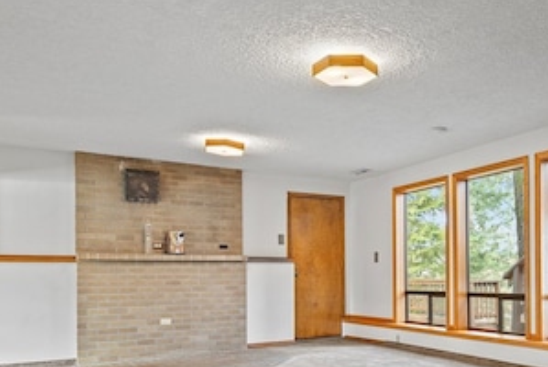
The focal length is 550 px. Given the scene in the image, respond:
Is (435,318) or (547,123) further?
(435,318)

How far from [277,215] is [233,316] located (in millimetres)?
1721

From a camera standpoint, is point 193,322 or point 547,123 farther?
point 193,322

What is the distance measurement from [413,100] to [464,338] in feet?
10.5

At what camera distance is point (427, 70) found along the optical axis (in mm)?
4265

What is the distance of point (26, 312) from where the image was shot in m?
7.19

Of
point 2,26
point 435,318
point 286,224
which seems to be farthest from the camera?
point 286,224

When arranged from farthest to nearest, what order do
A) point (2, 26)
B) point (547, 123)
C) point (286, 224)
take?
point (286, 224), point (547, 123), point (2, 26)

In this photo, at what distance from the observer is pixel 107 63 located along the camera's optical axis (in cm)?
457

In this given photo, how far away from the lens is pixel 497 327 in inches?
251

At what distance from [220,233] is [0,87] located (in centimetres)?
379

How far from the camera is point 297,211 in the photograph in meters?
9.10

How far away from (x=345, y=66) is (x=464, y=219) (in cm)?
379

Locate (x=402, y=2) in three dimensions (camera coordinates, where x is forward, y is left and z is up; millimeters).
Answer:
(3269, -751, 1027)

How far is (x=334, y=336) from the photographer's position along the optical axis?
9.07 meters

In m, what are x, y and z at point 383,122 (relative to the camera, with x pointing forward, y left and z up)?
(5.74, -1.15, 0.63)

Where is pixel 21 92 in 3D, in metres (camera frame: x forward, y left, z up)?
(5.40, 2.04, 0.71)

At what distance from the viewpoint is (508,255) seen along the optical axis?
20.7ft

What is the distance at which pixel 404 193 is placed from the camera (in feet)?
26.7

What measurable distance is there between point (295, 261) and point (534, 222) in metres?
4.25

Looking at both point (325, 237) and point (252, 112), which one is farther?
point (325, 237)

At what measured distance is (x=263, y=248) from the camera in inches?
343

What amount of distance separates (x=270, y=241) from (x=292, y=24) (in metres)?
5.44
